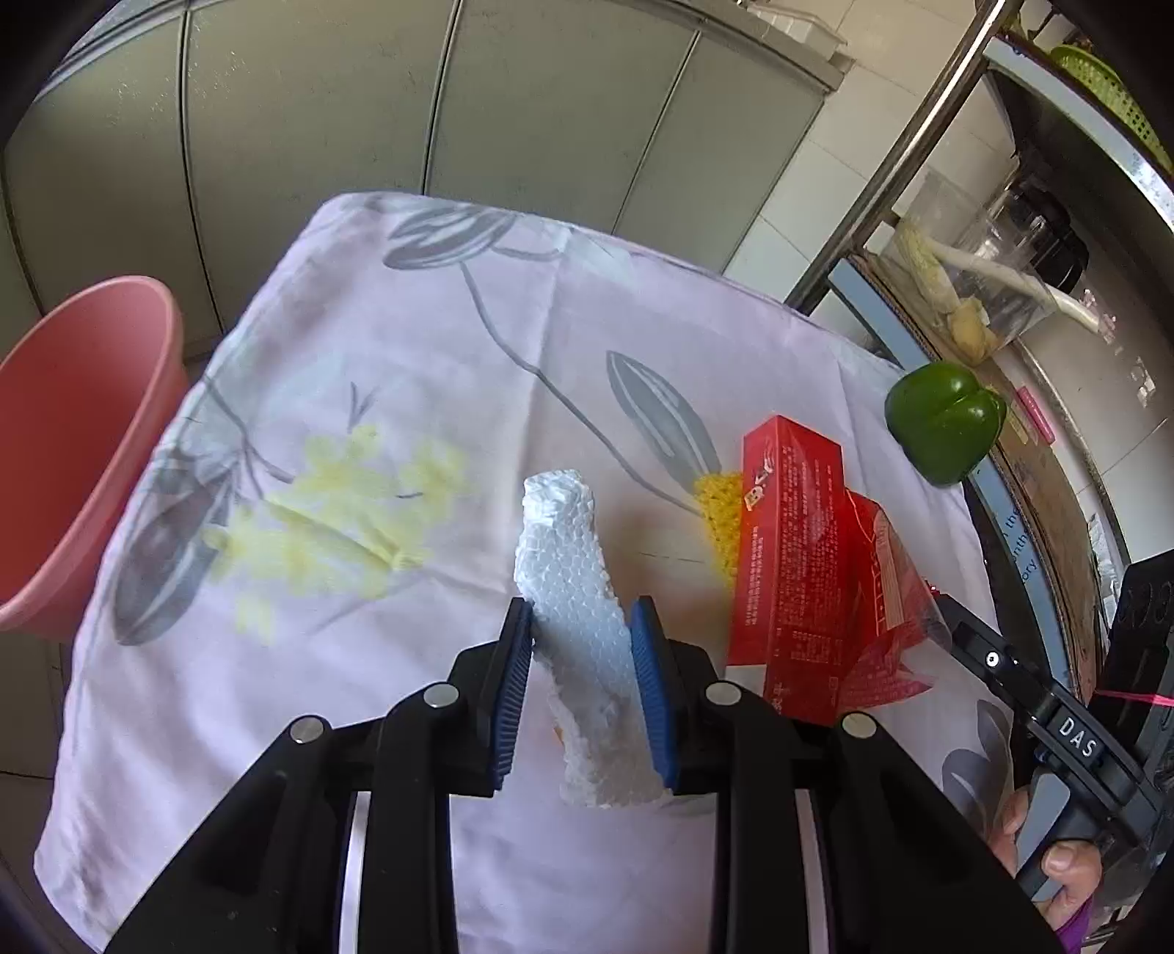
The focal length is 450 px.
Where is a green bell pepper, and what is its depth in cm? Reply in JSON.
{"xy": [943, 419], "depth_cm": 23.8}
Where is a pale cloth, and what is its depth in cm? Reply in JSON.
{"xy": [748, 365], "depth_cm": 25.6}
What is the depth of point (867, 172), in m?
0.601
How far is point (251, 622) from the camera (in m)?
0.116
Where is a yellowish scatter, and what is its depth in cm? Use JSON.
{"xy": [719, 492], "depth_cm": 18.9}
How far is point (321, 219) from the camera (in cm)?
21.3
